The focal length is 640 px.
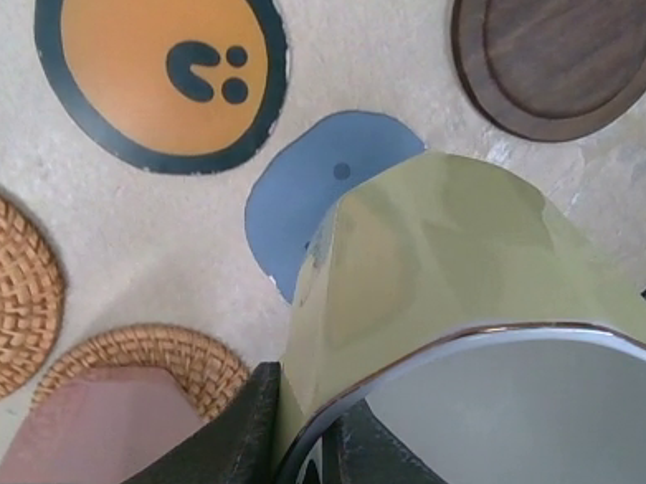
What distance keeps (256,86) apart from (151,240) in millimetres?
73

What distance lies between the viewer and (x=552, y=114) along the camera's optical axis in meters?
0.255

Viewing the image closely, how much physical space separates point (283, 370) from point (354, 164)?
0.136m

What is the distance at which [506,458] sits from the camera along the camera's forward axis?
0.156 m

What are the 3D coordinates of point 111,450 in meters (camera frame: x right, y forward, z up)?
(-0.065, 0.196, -0.064)

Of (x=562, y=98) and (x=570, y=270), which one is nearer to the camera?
(x=570, y=270)

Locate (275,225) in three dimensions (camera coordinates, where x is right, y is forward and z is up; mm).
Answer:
(-19, 259, 6)

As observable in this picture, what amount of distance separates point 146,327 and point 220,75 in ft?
0.351

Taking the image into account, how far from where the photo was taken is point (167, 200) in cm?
25.1

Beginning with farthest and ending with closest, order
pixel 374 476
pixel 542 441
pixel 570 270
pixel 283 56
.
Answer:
pixel 283 56
pixel 542 441
pixel 570 270
pixel 374 476

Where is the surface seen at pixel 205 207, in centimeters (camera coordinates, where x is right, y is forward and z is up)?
(-4.6, 25.4, 1.3)

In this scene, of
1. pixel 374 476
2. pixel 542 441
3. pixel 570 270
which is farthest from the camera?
pixel 542 441

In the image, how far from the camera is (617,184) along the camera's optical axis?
27.7 centimetres

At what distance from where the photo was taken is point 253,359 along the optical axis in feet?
0.925

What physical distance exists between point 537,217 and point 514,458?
2.35 inches

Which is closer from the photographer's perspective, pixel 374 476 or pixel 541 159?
pixel 374 476

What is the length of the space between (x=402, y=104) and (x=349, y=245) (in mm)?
119

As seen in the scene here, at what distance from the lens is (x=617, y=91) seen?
25.5 centimetres

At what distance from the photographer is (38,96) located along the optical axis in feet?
0.757

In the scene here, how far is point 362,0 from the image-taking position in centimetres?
23.5

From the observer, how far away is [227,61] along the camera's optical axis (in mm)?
236

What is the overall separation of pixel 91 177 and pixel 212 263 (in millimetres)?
56

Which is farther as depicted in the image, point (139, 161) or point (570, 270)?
point (139, 161)
